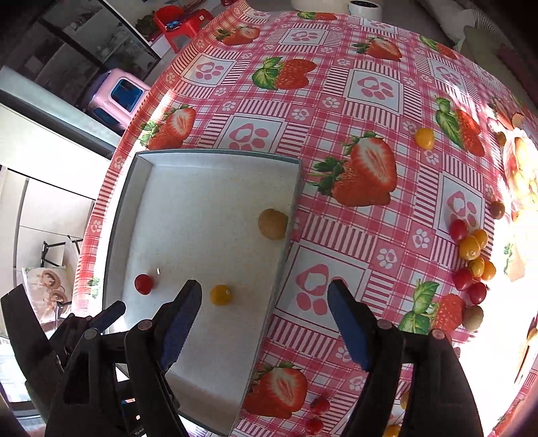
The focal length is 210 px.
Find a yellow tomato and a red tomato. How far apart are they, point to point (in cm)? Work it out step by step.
Yellow tomato: at (220, 295), depth ~ 17.5 cm
Red tomato: at (144, 284), depth ~ 19.9 cm
Difference across the image ~ 9.6 cm
Depth difference = 19.9 - 17.5 = 2.4 cm
Straight-line distance = sqrt(difference across the image**2 + depth difference**2) = sqrt(9.6**2 + 2.4**2) = 9.9 cm
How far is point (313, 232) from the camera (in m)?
0.182
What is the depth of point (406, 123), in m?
0.170
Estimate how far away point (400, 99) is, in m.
0.174
